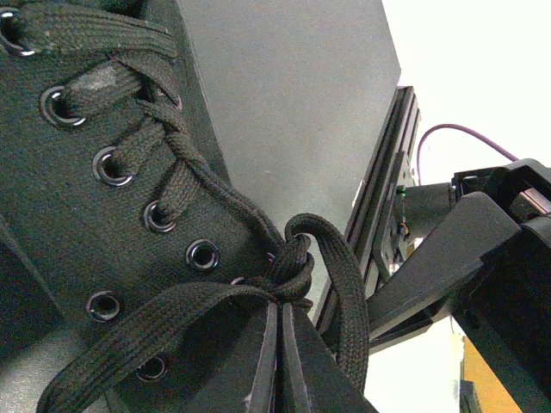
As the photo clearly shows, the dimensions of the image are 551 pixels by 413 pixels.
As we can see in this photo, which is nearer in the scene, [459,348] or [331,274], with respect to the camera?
[331,274]

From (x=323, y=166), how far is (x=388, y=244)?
130 mm

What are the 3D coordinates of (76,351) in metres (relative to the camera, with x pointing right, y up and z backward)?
(-0.067, -0.047, -0.111)

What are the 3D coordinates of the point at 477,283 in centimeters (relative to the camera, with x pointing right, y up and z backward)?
(7.3, -2.7, -12.2)

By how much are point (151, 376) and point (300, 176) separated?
0.583 ft

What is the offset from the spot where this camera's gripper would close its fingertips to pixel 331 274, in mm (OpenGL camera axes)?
(15, 14, -2)

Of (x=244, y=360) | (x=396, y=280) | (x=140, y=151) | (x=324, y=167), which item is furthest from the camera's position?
(x=324, y=167)

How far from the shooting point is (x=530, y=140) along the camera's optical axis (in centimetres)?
61.7

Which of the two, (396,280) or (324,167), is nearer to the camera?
(396,280)

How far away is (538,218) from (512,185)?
0.77 inches

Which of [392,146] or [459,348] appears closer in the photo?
[392,146]

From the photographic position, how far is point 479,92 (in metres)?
0.58

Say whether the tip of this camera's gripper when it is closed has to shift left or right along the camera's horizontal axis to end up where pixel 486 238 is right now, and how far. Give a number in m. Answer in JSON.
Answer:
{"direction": "right", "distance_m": 0.063}

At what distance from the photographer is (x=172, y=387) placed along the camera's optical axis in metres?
0.09

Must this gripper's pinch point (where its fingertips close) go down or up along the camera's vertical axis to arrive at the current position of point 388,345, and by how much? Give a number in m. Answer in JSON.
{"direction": "down", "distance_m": 0.018}

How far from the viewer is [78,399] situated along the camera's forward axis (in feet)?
0.25

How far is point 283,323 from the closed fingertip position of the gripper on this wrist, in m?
0.02

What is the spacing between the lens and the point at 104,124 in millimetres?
81

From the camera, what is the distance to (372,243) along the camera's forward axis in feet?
1.10

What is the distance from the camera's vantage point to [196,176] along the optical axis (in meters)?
0.09

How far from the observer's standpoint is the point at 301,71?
0.26m

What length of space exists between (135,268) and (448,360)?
0.66 m

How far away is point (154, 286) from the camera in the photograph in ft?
0.28

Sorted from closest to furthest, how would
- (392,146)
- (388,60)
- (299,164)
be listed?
1. (299,164)
2. (392,146)
3. (388,60)

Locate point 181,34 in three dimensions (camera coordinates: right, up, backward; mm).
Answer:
(-33, 60, -116)

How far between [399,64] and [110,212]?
0.61 metres

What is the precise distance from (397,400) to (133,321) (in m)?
0.36
